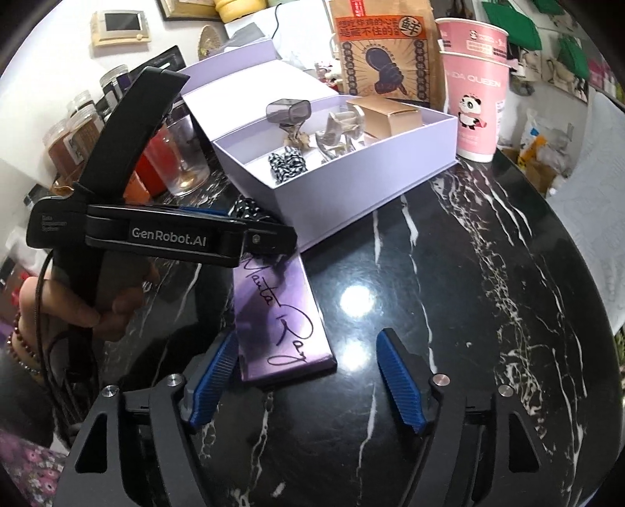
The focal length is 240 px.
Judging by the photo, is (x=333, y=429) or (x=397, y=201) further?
(x=397, y=201)

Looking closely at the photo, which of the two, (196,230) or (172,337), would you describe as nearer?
(196,230)

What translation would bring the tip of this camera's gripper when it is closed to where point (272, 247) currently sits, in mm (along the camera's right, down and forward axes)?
(-22, -48, 13)

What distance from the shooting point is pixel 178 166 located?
28.7cm

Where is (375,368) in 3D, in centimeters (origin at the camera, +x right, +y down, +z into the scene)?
(3.6, 5.5, 11.7)

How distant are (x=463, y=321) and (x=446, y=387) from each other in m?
0.069

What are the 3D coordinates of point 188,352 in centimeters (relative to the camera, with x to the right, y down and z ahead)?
(-8.4, 6.1, 14.8)

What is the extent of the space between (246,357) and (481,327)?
138mm

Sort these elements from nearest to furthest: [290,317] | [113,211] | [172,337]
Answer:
1. [113,211]
2. [290,317]
3. [172,337]

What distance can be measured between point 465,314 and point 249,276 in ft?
0.465

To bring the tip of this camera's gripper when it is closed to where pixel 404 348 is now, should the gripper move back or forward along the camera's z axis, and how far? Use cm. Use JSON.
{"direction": "back", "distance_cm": 3.4}

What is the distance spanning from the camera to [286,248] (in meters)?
0.153

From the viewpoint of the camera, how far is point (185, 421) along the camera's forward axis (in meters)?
0.058

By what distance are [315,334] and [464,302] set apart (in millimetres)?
95

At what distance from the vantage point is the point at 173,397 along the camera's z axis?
0.064 metres

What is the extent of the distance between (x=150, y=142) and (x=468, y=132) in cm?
40.1

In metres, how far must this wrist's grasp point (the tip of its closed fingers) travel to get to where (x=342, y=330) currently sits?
0.021

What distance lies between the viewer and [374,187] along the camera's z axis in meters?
0.184

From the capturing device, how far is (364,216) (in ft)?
0.647

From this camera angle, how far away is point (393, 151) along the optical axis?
0.171 metres

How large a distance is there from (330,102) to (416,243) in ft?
0.997

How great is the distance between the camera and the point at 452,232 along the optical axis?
0.536ft

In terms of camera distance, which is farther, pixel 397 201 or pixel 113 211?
pixel 397 201

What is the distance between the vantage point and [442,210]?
18.1cm

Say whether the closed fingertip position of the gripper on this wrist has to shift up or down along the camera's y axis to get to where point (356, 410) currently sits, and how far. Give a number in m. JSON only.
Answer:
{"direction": "down", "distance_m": 0.037}

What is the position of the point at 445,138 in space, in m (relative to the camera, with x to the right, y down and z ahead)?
(0.141, -0.132, 0.193)

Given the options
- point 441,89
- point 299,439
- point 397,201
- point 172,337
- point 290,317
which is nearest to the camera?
point 299,439
